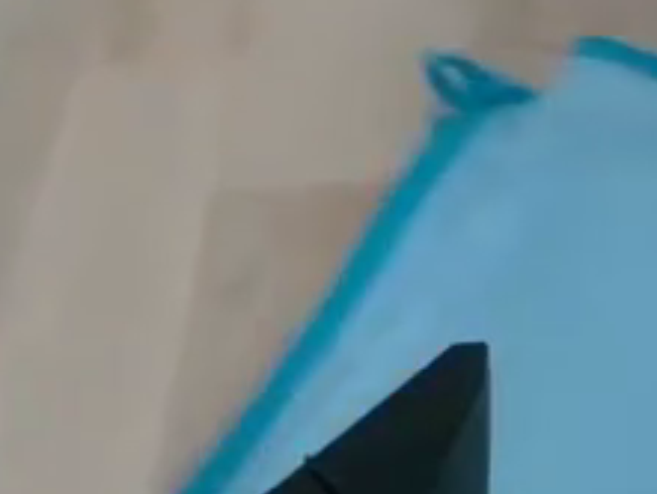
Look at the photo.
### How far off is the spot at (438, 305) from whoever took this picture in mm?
216 mm.

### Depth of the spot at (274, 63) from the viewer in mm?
277 mm.

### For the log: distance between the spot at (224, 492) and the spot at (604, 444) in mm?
76 mm.

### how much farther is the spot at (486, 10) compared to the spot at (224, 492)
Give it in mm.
76 mm.

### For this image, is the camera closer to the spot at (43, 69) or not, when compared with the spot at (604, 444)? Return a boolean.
False

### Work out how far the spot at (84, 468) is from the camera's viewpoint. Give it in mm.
211 mm.

